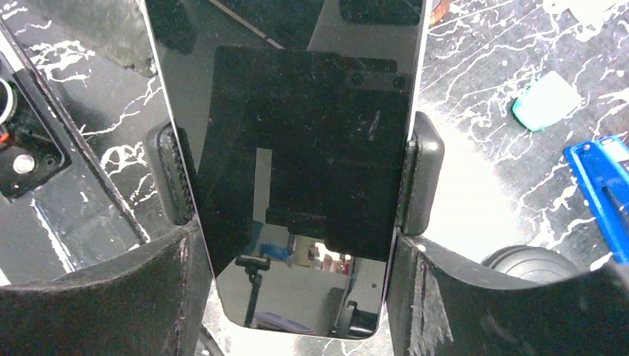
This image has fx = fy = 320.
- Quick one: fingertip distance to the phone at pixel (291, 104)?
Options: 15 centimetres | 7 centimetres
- 7 centimetres
